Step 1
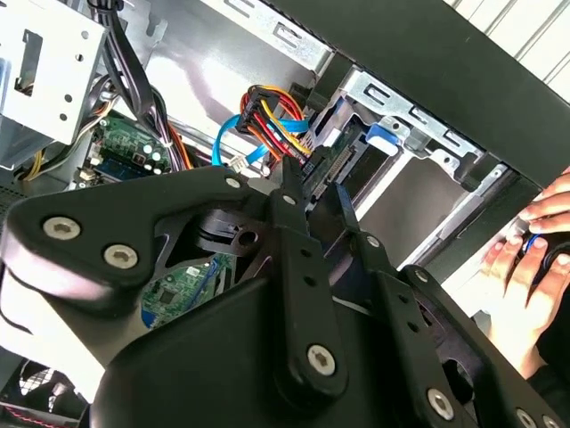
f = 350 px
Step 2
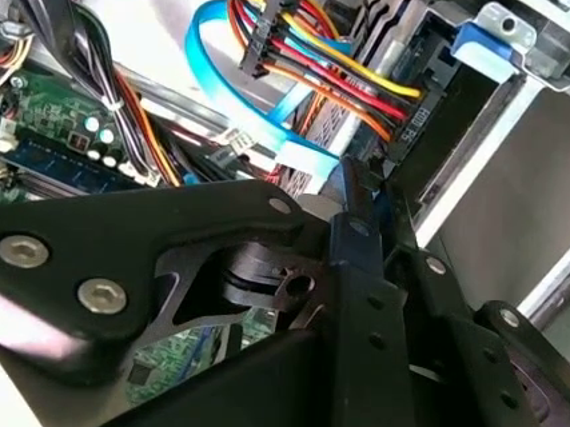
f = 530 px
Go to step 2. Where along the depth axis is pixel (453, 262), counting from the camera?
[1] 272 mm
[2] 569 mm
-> [1] 272 mm
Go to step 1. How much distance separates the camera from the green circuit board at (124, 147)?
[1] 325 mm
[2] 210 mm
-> [1] 325 mm
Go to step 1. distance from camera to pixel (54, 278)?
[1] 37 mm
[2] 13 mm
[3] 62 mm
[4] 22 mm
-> [3] 62 mm
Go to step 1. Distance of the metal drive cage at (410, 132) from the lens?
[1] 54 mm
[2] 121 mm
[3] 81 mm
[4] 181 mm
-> [4] 181 mm
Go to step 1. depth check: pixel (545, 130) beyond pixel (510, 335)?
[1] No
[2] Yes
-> [1] No
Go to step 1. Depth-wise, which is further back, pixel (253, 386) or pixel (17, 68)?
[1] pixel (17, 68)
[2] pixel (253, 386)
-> [1] pixel (17, 68)
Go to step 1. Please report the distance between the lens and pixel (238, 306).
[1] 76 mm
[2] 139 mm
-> [1] 76 mm
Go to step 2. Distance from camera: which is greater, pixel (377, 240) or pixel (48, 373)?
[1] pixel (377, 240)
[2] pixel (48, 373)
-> [1] pixel (377, 240)
